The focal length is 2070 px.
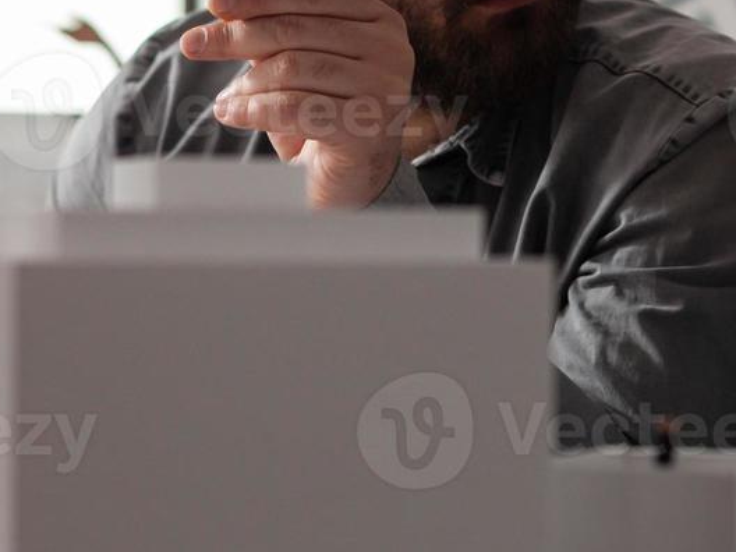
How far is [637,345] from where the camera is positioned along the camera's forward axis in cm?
121

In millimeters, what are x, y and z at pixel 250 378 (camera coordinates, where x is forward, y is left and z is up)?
(612, 34, -30)

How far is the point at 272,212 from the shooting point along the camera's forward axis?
0.63m

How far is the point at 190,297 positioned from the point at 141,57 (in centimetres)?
115

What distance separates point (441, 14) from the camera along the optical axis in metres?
1.40

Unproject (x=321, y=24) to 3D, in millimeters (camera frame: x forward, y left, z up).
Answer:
(1095, 25, 133)

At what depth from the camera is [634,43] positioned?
1398 mm

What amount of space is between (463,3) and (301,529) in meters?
0.82

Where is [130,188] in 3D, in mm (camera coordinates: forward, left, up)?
(646, 73, 27)

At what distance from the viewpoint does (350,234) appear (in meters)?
0.63

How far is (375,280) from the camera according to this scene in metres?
0.62

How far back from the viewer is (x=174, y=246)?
62cm

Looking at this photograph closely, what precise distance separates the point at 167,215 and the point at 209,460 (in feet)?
0.24

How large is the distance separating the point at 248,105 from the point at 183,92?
1.69 ft

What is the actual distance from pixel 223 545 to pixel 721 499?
152mm

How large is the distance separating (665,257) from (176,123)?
517 mm

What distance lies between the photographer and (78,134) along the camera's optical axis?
5.73 feet

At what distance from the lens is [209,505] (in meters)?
0.61
